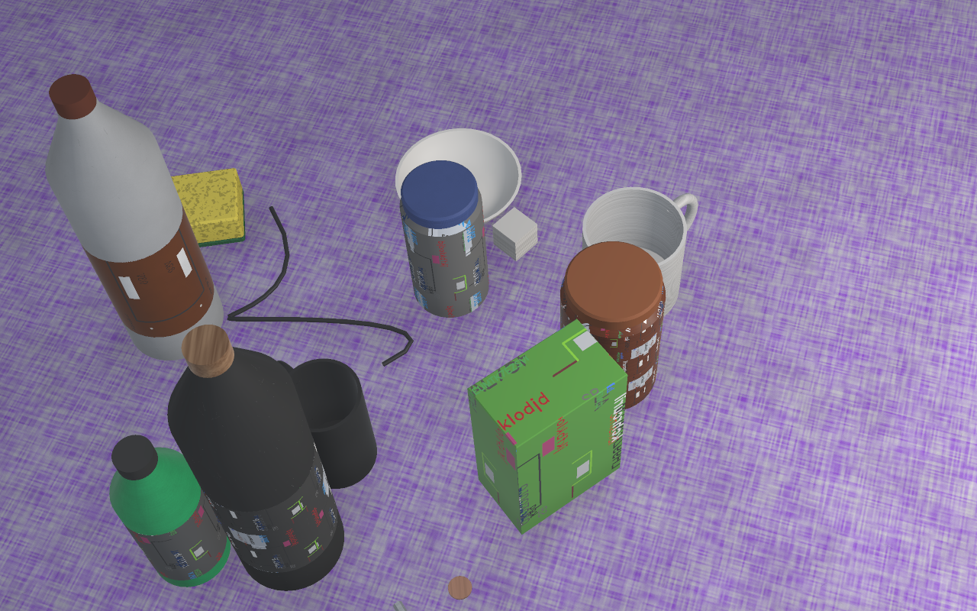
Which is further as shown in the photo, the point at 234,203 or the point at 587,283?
the point at 234,203

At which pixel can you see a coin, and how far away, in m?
[459,587], 1.039 m

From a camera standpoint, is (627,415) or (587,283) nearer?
(587,283)

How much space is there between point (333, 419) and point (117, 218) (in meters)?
0.258

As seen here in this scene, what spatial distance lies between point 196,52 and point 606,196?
0.516 m

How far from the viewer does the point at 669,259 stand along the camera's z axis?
109.8 cm

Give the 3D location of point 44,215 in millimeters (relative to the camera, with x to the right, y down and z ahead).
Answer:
(-438, -89, 1272)

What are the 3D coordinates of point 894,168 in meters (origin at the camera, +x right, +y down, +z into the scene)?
(0.395, -0.133, 1.254)

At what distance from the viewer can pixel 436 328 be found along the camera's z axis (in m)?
1.178

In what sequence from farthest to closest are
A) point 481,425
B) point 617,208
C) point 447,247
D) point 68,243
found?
1. point 68,243
2. point 617,208
3. point 447,247
4. point 481,425

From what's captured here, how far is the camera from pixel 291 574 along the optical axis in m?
1.020

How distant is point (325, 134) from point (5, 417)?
41.5 centimetres

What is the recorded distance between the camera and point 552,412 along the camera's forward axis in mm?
946

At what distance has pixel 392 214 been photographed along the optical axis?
4.107ft

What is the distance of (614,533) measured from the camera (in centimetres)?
106.0

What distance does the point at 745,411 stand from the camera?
1116 mm

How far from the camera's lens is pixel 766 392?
112.5 cm

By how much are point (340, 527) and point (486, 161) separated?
409 mm
